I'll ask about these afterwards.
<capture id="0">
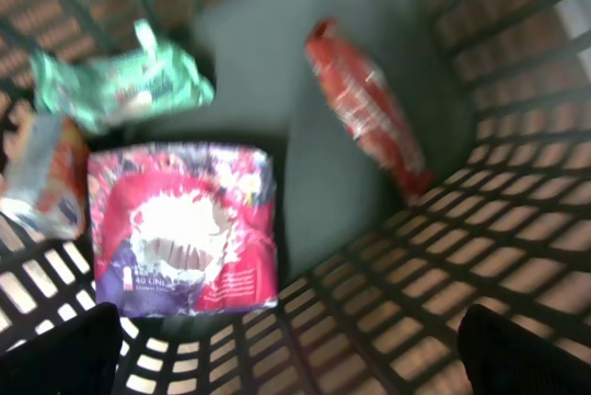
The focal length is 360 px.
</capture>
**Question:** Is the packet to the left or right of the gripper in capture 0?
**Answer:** left

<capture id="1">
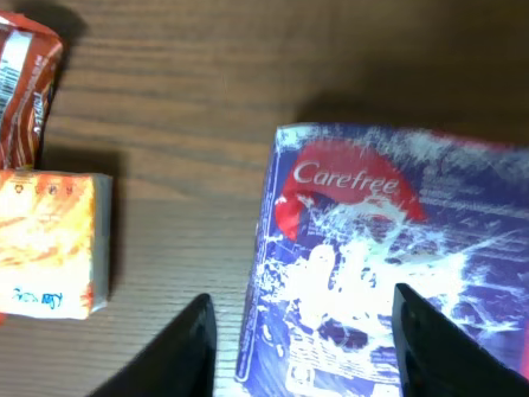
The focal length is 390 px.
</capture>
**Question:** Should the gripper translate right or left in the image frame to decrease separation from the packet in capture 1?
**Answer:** left

